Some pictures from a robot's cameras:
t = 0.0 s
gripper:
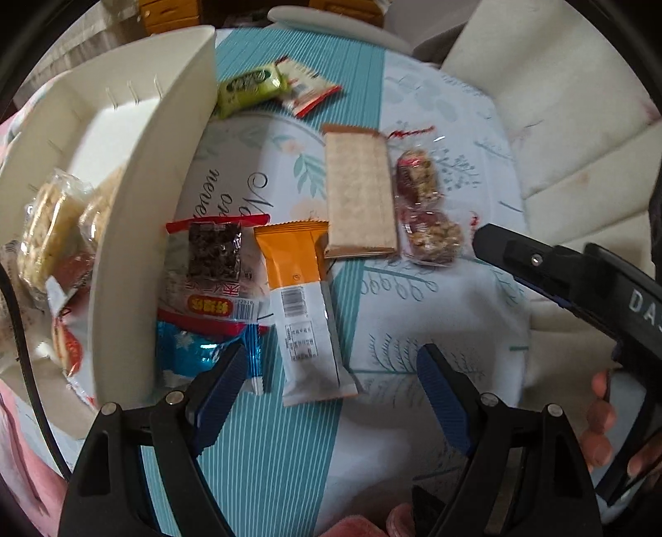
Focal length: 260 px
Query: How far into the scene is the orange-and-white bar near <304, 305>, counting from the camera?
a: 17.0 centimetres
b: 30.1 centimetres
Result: a
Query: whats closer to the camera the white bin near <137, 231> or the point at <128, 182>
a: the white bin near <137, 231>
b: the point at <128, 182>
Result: b
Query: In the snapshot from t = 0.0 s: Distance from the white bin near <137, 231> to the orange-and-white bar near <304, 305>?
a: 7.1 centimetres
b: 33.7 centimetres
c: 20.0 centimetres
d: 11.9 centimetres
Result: d
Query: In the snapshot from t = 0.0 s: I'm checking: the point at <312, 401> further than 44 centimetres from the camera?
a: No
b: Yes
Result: a
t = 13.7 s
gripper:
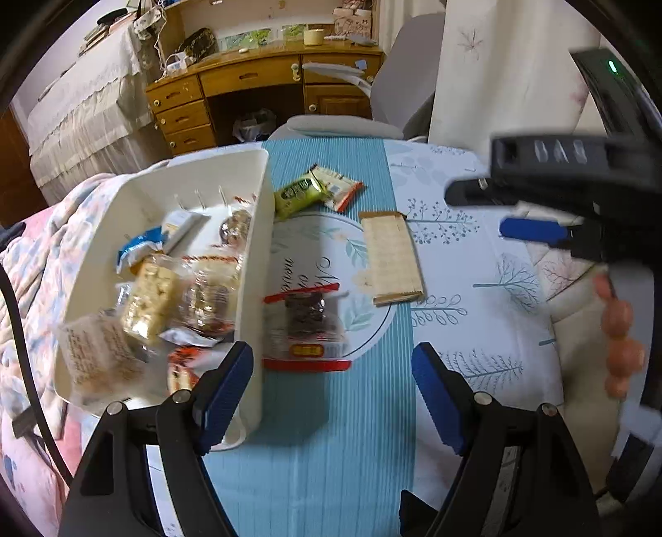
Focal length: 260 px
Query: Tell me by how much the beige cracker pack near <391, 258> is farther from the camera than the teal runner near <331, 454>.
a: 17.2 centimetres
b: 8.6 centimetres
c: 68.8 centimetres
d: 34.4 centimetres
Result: b
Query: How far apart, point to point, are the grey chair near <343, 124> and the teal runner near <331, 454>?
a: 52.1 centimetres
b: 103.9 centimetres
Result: a
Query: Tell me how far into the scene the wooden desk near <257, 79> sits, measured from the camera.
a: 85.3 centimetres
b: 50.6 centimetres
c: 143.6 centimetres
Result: a
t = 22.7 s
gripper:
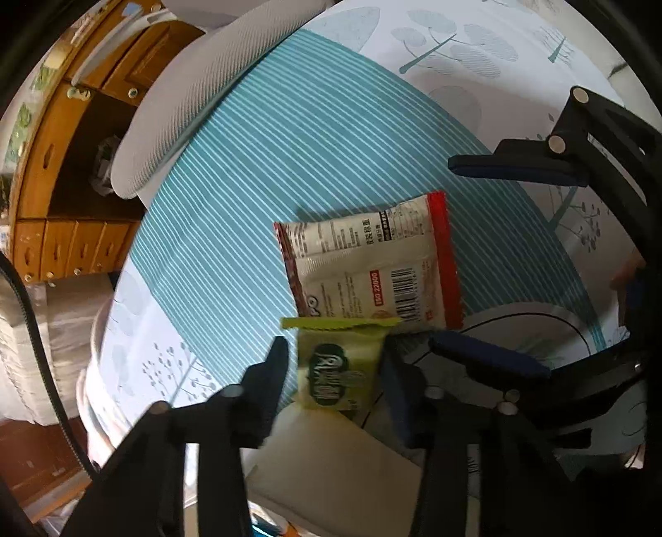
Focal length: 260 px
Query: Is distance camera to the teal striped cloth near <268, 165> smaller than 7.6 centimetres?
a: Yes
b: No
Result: b
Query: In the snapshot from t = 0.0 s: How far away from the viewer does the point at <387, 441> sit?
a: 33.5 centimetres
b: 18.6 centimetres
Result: b
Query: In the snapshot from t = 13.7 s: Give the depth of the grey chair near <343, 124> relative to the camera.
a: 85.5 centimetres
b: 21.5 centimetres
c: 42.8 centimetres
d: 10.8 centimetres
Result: c
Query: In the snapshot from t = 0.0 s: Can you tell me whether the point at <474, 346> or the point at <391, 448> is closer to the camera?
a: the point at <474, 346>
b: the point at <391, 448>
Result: b
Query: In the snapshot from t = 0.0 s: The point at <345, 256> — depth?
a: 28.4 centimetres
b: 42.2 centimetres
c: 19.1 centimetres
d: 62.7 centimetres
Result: c
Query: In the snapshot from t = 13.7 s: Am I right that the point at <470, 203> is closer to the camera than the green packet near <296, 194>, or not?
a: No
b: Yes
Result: b
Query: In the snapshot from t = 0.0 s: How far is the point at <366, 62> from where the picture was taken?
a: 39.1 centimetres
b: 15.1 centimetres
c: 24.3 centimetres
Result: c
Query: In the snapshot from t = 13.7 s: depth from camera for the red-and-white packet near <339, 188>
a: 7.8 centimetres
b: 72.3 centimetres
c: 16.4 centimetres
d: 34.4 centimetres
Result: d
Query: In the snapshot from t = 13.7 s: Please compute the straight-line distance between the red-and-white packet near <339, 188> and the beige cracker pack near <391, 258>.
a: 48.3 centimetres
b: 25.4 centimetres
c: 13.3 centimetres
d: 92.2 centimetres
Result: c
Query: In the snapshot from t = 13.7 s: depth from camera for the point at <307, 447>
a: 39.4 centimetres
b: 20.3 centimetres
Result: b
